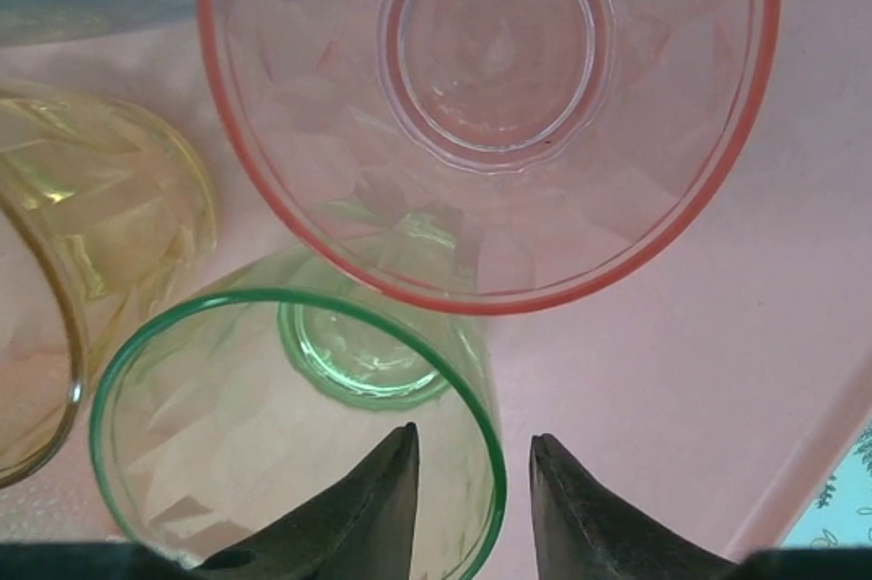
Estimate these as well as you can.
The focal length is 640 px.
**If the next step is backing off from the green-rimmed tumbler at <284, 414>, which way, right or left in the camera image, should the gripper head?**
right

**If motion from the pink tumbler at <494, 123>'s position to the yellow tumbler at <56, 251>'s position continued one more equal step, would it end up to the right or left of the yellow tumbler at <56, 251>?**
left

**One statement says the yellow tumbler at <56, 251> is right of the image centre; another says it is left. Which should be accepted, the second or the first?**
the second

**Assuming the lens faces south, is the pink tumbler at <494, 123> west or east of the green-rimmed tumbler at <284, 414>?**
west

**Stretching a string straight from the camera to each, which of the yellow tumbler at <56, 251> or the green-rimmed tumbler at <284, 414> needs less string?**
the yellow tumbler

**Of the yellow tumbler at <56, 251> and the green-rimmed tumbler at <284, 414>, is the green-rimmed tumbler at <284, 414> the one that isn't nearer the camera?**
yes

